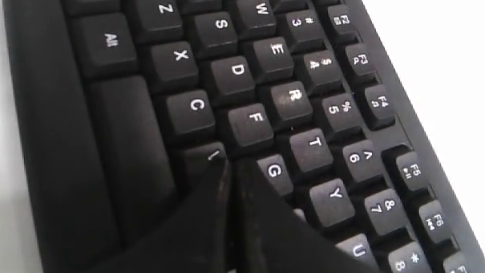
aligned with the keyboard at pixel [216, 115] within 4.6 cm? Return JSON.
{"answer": true}
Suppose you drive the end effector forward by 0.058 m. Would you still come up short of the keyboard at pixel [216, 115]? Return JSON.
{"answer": false}
